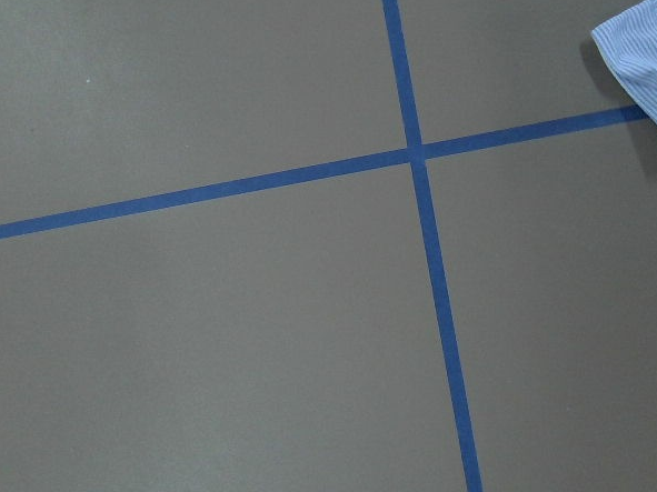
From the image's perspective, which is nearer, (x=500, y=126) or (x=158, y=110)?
(x=500, y=126)

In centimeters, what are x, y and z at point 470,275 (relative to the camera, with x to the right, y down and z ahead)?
(9.4, 2.0, 33.9)

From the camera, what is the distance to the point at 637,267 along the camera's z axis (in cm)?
32.7

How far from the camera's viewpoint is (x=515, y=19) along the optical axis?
1.096 ft

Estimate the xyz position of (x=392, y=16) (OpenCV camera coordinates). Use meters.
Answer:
(0.043, -0.153, 0.343)

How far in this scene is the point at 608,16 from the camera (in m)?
0.328

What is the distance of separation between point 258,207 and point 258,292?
0.192ft

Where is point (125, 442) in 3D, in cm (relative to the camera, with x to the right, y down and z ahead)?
(-14.4, 13.9, 36.7)

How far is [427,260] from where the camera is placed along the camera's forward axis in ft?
1.122

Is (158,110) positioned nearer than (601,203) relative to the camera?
No

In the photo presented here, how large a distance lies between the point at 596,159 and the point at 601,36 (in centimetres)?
7.6

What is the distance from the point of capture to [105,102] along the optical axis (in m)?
0.366

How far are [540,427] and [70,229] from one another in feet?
1.143

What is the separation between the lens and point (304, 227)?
0.351 metres

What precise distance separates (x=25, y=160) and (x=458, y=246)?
0.311 meters

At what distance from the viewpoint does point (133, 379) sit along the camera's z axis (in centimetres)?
36.6

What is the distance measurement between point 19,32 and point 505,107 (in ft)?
1.131

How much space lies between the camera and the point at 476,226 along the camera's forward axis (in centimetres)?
33.8

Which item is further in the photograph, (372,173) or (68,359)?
(68,359)

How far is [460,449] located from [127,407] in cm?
23.2

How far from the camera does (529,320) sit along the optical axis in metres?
0.335
